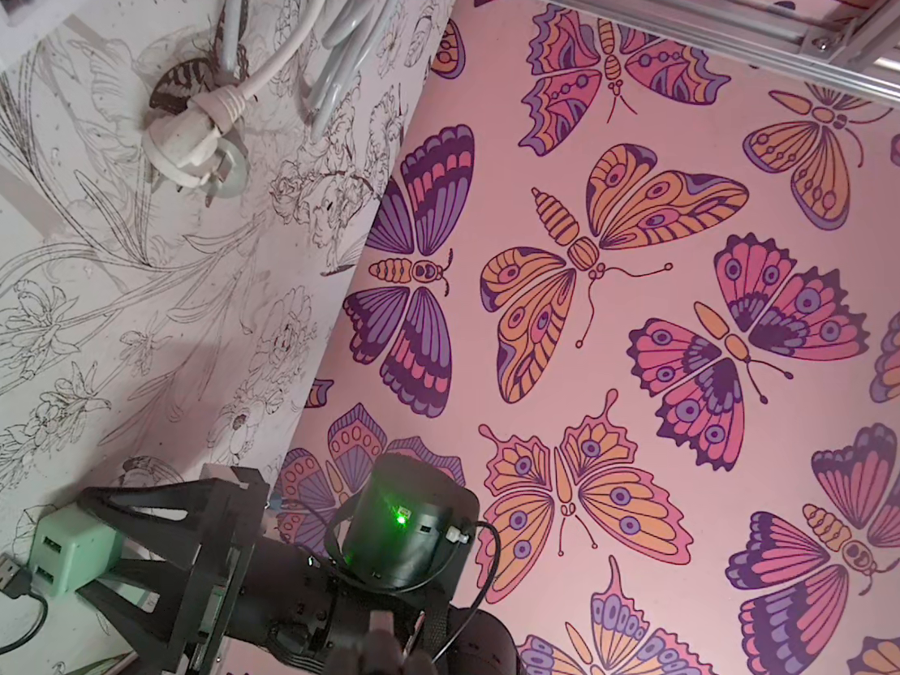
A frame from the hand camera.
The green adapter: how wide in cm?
I'd say 4.3 centimetres.
